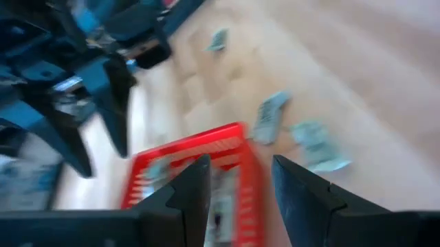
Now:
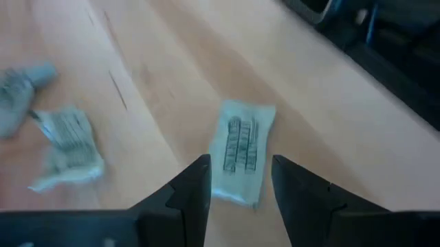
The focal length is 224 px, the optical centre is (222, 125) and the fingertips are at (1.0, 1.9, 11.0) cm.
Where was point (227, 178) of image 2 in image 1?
out of view
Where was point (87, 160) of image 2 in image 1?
[331, 158]
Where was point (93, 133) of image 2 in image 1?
[329, 137]
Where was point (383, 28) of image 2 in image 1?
out of view
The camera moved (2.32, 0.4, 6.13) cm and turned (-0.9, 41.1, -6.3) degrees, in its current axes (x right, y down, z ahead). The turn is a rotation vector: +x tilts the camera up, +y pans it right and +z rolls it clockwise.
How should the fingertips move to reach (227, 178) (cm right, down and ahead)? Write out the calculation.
Same point in image 1: out of view, so can't triangulate
Depth ≈ 12.0 cm
Right of the camera = (x - centre x) * depth / focal length = (227 - 222) * 12.0 / 224 = 0.3 cm
Down from the camera = (y - centre y) * depth / focal length = (178 - 125) * 12.0 / 224 = 2.8 cm
Offset = (right, down, depth) - fingertips = (0.3, 2.8, 12.0) - (1.0, 1.9, 11.0) = (-0.7, 0.9, 1.0) cm
Between the fingers? maybe
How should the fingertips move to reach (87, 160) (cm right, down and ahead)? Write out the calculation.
Same point in image 1: (331, 158)
Lens distortion: small
With the camera's turn undone = (331, 158) rotated by (0.9, -41.1, 6.3) degrees = (158, 154)
Parallax in x = 158 - 87 = 71 px
Pixels from centre = 158 - 222 = -64 px
Depth = (focal length * move right - pixels from centre * move ahead) / parallax = (224 * 2.32 - (-64) * 6.13) / 71 = (519.68 - (-392.32)) / 71 = 912 / 71 = 12.8 cm
Right of the camera = (x - centre x) * depth / focal length = (87 - 222) * 12.8 / 224 = -7.7 cm
Down from the camera = (y - centre y) * depth / focal length = (160 - 125) * 12.8 / 224 = 2.0 cm
Offset = (right, down, depth) - fingertips = (-7.7, 2.0, 12.8) - (1.0, 1.9, 11.0) = (-8.7, 0.1, 1.8) cm
Between the fingers? no
